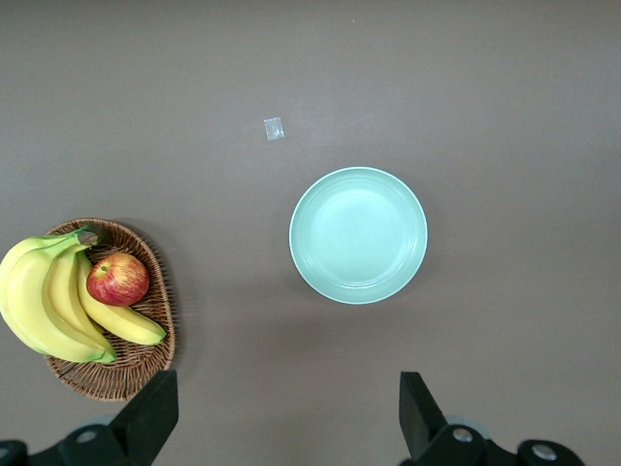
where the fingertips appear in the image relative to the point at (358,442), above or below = Above.
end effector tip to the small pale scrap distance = 441 millimetres.
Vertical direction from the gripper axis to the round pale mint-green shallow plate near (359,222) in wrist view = Up.
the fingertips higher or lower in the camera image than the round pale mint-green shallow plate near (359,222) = Lower.
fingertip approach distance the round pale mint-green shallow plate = 398 millimetres.
